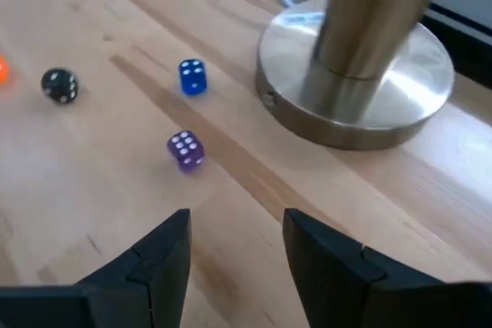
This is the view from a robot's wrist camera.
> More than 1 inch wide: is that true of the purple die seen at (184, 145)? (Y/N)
N
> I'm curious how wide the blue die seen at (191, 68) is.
roughly 0.6 inches
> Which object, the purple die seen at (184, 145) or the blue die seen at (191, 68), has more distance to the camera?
The blue die is the more distant one.
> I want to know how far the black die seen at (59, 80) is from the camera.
Maybe 6.4 inches.
